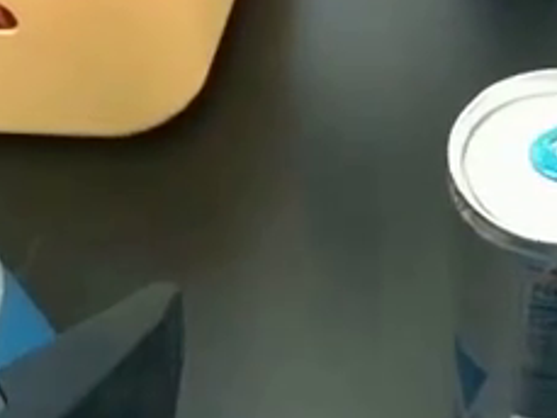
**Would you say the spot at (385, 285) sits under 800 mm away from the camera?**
yes

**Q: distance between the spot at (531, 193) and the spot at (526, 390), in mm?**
roughly 70 mm

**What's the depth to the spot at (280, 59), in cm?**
roughly 40.7 cm

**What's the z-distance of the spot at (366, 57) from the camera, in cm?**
roughly 39.7 cm

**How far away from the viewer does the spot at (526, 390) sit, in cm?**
roughly 21.1 cm

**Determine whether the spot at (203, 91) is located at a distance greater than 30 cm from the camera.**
yes

